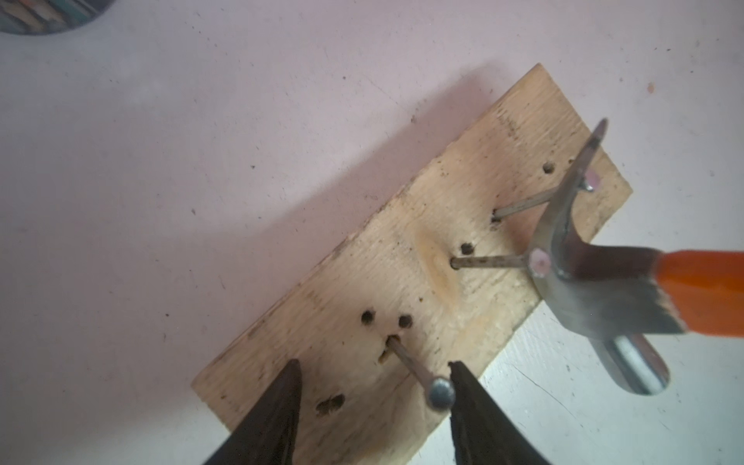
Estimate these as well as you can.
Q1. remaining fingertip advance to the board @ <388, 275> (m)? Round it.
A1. 0.02 metres

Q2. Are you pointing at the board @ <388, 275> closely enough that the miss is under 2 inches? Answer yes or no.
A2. yes

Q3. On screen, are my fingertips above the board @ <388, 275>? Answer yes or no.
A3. no

